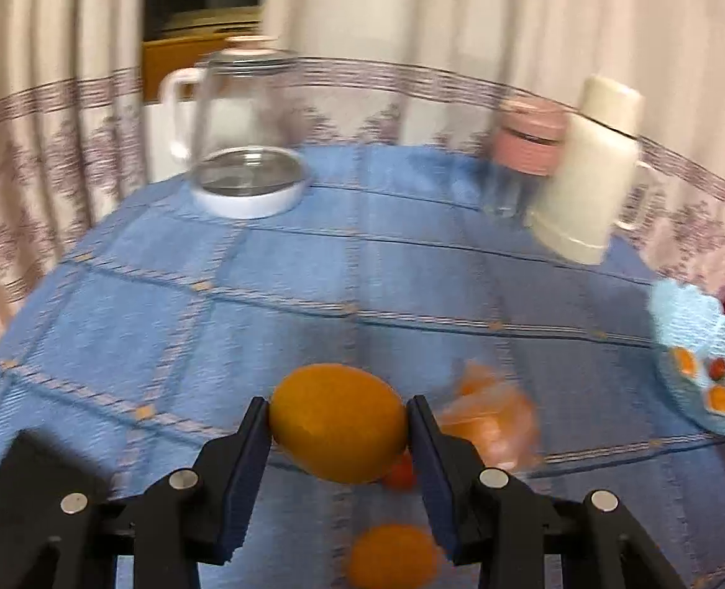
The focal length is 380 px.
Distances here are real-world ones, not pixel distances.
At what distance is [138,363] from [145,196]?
0.286 metres

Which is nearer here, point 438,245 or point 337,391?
point 337,391

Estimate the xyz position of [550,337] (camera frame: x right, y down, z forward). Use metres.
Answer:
(0.168, 0.037, 0.311)

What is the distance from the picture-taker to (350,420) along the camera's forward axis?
10.4cm

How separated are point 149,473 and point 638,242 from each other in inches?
32.75

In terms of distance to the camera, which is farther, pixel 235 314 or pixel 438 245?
pixel 438 245

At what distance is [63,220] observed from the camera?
1.648 ft

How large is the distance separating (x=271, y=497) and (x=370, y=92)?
1.907ft

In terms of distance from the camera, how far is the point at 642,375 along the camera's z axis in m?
0.287

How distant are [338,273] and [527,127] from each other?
28.2 cm

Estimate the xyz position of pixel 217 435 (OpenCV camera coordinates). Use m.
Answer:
(-0.084, 0.082, 0.201)

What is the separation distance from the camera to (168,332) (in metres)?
0.254

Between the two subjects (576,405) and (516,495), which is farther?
(576,405)

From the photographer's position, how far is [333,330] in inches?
11.24

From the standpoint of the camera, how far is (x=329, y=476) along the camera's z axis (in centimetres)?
10.5

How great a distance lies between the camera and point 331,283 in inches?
12.98

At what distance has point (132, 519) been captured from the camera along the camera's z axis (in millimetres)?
59
